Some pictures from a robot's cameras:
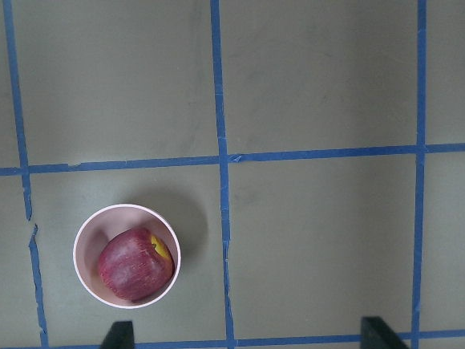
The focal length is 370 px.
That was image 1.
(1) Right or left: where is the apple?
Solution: Left
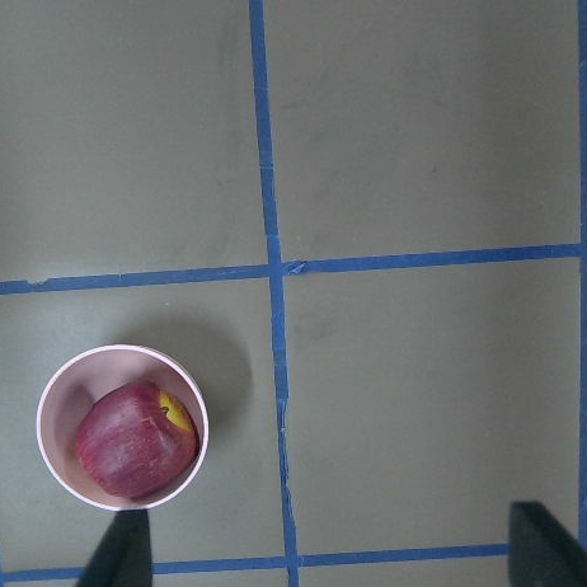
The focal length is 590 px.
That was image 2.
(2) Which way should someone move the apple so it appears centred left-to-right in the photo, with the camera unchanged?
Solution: Right
